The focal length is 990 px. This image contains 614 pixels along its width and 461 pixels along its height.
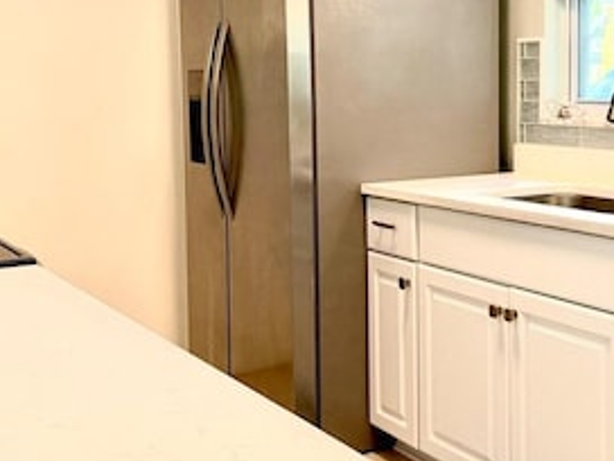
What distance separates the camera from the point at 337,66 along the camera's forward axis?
3.08 meters

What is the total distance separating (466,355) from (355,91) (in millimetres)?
914

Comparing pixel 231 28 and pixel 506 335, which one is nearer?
pixel 506 335

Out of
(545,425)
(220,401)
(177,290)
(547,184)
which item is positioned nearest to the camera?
(220,401)

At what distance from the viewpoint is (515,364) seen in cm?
255

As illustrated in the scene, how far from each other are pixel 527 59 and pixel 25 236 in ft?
6.23

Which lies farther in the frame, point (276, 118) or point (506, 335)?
point (276, 118)

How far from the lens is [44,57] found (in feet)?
12.2

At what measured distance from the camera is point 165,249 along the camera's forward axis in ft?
13.1

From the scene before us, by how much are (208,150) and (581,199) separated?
1302 mm

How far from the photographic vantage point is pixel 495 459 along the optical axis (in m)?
2.67

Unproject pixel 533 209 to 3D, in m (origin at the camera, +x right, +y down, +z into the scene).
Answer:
(0.57, -0.05, 2.44)

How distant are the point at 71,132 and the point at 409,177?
131cm

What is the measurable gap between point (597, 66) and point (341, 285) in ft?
3.62

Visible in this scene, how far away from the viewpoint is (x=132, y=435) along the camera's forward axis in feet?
3.14

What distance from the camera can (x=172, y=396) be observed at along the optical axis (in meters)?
1.06

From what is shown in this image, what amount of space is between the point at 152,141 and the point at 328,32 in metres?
1.11

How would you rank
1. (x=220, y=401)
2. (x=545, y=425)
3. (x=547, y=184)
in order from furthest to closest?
(x=547, y=184) → (x=545, y=425) → (x=220, y=401)

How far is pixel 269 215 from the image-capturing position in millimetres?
3264

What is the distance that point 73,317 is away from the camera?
4.69 ft

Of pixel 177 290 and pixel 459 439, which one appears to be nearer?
pixel 459 439

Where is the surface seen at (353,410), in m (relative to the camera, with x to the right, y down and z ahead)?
(0.15, 0.58, 3.26)

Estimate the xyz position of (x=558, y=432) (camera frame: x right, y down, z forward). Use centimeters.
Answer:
(61, 50, 240)
